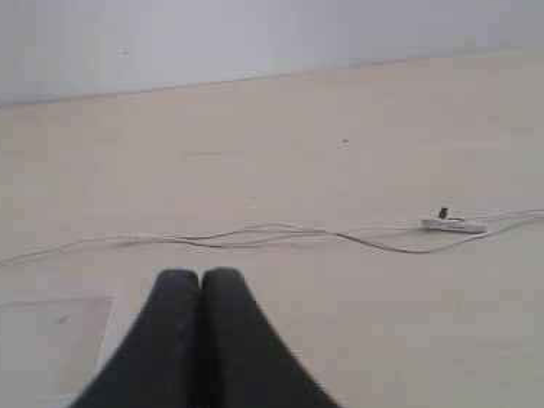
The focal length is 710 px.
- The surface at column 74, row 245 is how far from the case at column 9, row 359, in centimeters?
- 10.4 centimeters
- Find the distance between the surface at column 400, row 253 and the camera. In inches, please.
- 17.9 inches
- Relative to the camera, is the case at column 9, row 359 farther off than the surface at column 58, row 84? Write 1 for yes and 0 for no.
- 0
